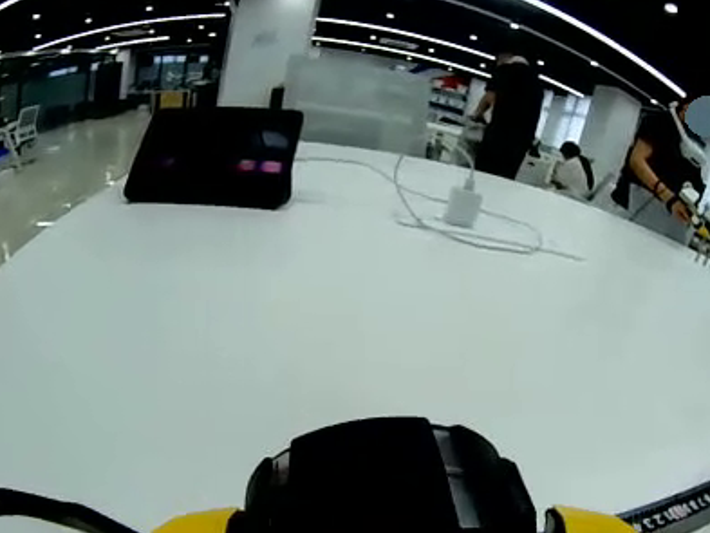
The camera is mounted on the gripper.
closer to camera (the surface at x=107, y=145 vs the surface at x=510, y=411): the surface at x=510, y=411
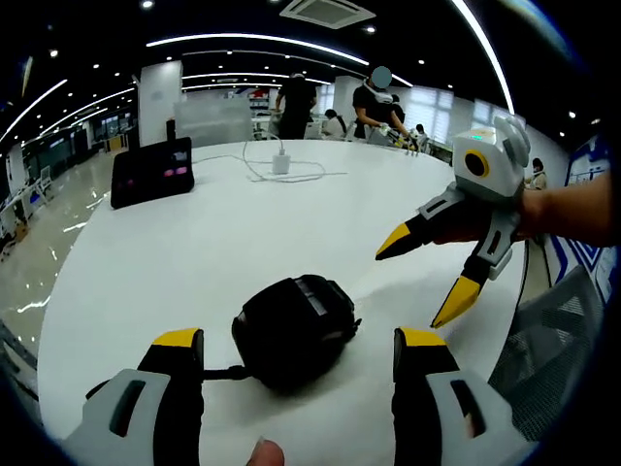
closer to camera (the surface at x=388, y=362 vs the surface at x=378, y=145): the surface at x=388, y=362
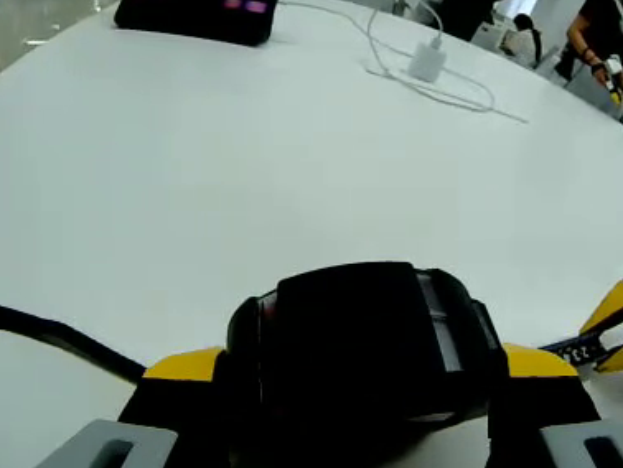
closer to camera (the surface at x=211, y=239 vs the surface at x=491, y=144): the surface at x=211, y=239
